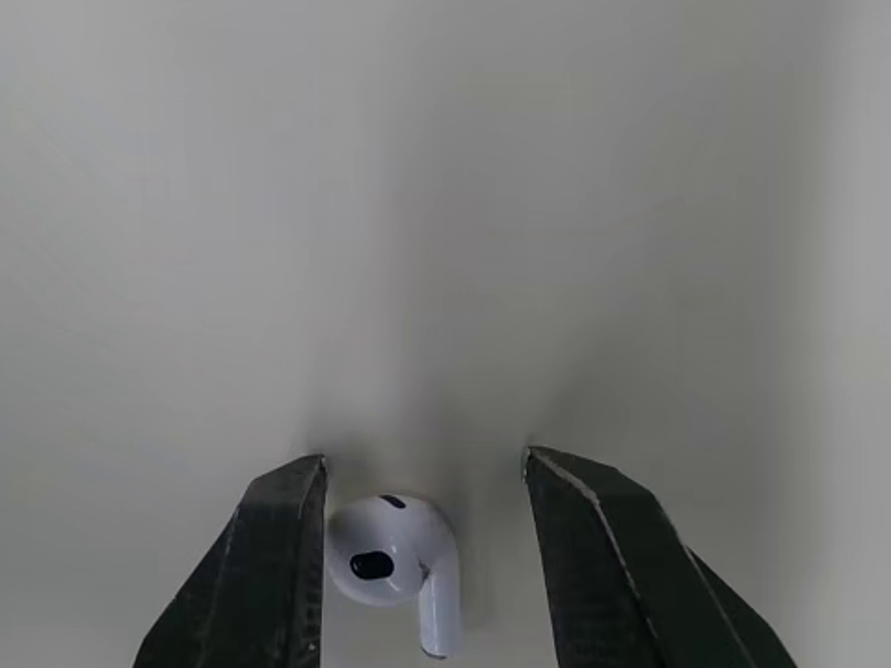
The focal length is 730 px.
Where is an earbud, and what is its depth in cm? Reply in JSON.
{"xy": [389, 544], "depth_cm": 10.4}
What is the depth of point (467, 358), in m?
0.097
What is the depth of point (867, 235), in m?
0.087
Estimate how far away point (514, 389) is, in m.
0.098
